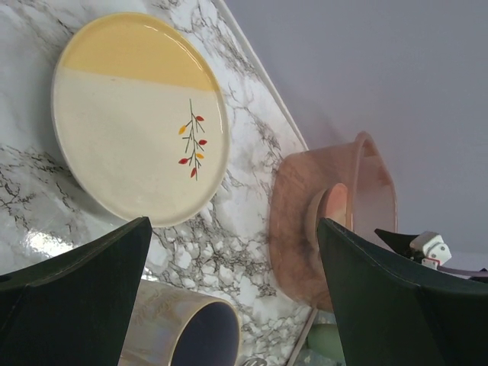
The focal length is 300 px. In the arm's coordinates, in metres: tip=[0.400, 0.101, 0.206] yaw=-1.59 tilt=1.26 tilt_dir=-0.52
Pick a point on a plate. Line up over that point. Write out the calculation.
Plate: at (141, 126)
Spot straight below the gripper: (58, 223)
Gap right in the image ≈ 0.053 m
Gap up in the image ≈ 0.093 m
Image right, in the arm's axes = (cos(yaw), sin(yaw)) = (cos(-1.59), sin(-1.59)) = (-0.019, -1.000)
Image up, in the arm's axes = (-sin(yaw), cos(yaw)) = (1.000, -0.019)
Move = gap right × image right + gap up × image up = 0.053 × (-0.019, -1.000) + 0.093 × (1.000, -0.019) = (0.092, -0.055) m
New position = tip + move = (0.400, 0.101) + (0.092, -0.055) = (0.492, 0.046) m
Length of the move = √(0.092² + (-0.055)²) = 0.107 m
Already lined up (within 0.02 m)? 0.107 ≥ 0.02, so no
